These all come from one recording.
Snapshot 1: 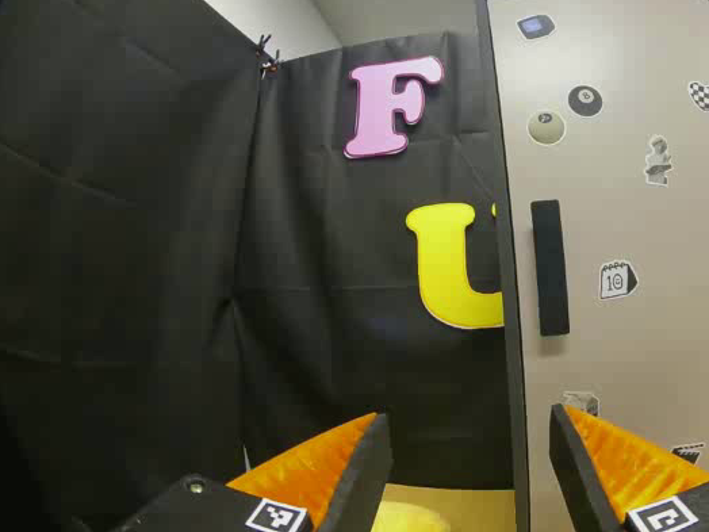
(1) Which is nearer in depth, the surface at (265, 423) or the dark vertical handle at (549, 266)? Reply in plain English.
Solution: Looks like the dark vertical handle at (549, 266).
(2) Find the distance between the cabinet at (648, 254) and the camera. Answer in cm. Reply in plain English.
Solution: The depth is 40.1 cm.
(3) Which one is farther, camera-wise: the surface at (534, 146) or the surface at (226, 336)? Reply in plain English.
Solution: It would be the surface at (226, 336).
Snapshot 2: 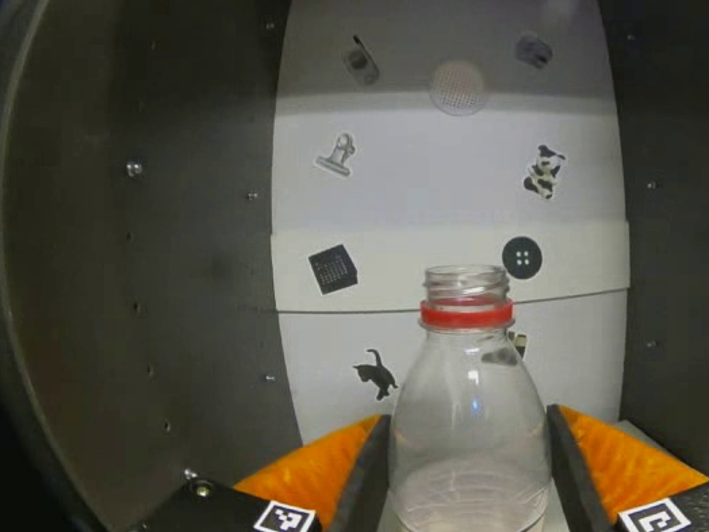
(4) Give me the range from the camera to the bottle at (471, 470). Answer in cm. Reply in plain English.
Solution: 12.6 cm from the camera.
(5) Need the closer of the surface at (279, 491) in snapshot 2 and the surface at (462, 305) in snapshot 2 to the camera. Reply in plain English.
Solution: The surface at (279, 491) in snapshot 2, I think.
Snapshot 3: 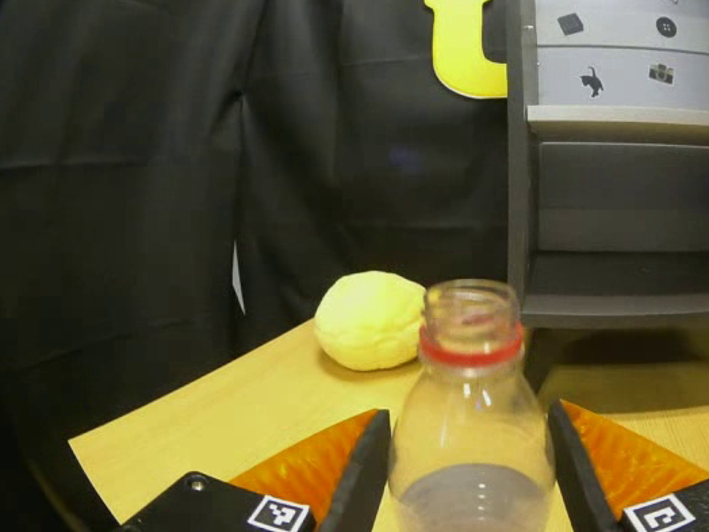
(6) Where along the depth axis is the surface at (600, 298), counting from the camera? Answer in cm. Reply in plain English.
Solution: The camera is 40.8 cm from the surface at (600, 298).
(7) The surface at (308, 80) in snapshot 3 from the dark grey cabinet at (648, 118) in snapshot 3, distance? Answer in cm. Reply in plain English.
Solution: 87.3 cm or so.
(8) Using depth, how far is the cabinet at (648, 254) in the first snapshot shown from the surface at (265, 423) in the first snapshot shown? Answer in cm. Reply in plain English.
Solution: The distance is about 104.4 cm.
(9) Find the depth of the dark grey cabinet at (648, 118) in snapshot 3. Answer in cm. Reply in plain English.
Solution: I'd say 30.2 cm.
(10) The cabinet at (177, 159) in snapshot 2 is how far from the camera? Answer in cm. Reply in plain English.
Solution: Roughly 22.0 cm from the viewpoint.
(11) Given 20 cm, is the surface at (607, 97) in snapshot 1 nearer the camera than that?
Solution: Nope
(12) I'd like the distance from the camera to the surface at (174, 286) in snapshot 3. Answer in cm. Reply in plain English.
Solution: About 101.4 cm from the camera.
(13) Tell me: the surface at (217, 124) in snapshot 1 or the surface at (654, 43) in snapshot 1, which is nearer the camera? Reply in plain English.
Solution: It's the surface at (654, 43) in snapshot 1.
